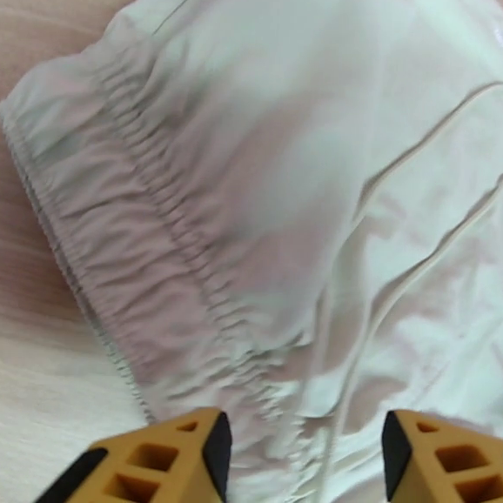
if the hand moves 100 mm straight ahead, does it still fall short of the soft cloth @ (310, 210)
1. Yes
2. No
2
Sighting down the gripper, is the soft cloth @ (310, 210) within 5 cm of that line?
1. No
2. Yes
2
